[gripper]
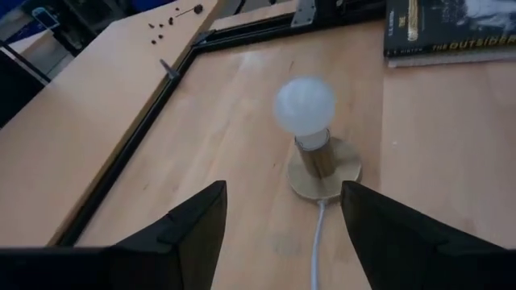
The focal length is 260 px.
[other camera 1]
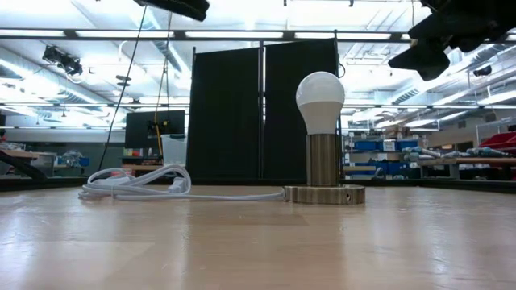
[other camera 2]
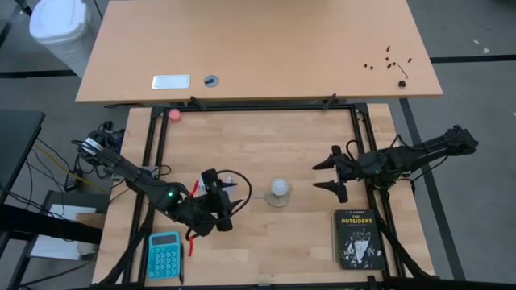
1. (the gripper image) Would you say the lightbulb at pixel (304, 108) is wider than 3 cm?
yes
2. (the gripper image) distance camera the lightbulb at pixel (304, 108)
around 24.1 cm
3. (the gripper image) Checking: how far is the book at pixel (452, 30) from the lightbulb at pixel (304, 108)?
around 32.2 cm
